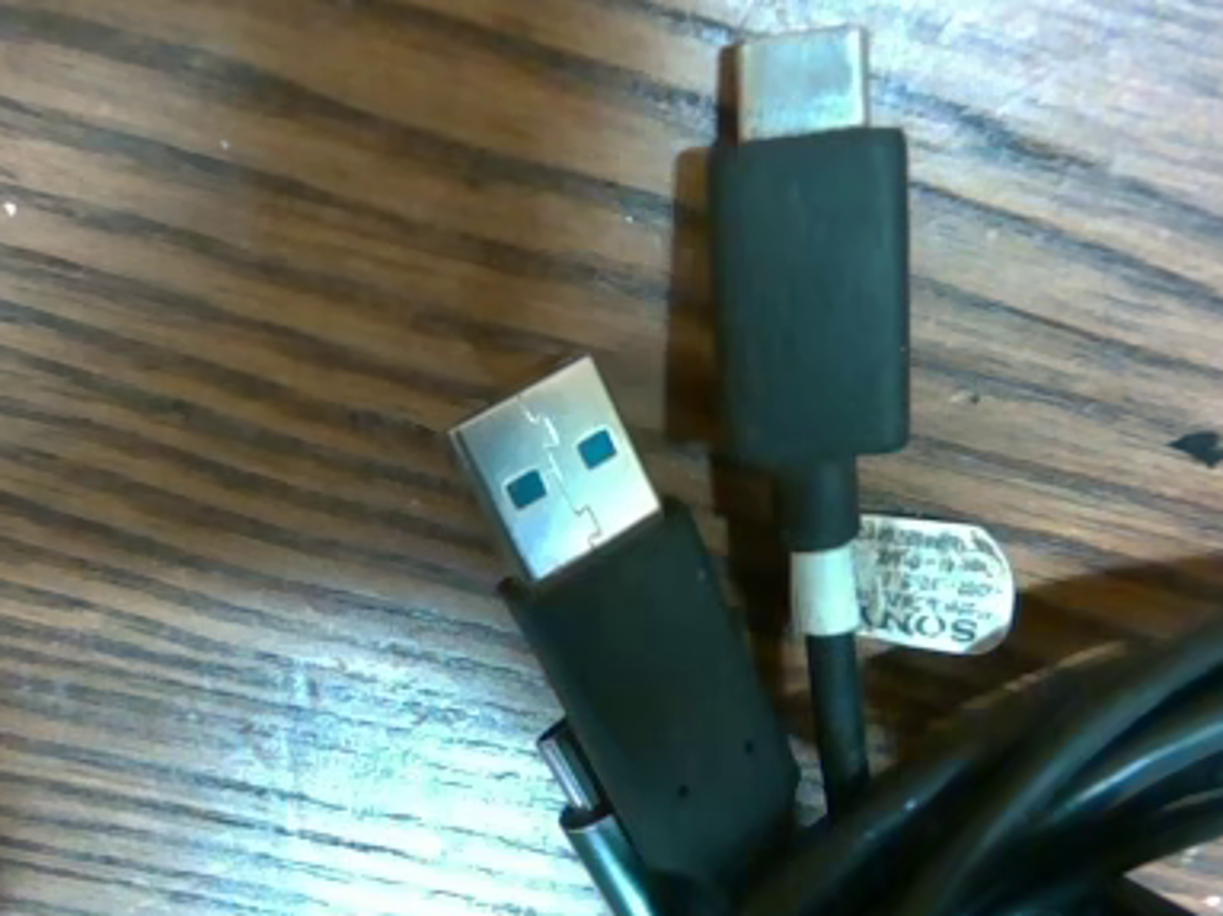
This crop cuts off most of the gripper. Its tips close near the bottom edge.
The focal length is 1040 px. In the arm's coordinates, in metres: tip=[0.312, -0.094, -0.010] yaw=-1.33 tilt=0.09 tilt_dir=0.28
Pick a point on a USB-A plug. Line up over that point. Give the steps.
USB-A plug: at (560, 477)
Where the gripper would land: (485, 880)
Gap right in the image ≈ 0.005 m
Gap up in the image ≈ 0.041 m
Image right, in the arm's axes = (cos(yaw), sin(yaw)) = (cos(-1.33), sin(-1.33)) = (0.238, -0.971)
Image up, in the arm's axes = (-sin(yaw), cos(yaw)) = (0.971, 0.238)
Move = gap right * image right + gap up * image up = 0.005 * (0.238, -0.971) + 0.041 * (0.971, 0.238) = (0.041, 0.005) m
New position = tip + move = (0.312, -0.094) + (0.041, 0.005) = (0.353, -0.089) m
Distance to move = sqrt(0.041^2 + 0.005^2) = 0.041 m
Lined up before the move (within 0.02 m)? 0.041 >= 0.02, so no
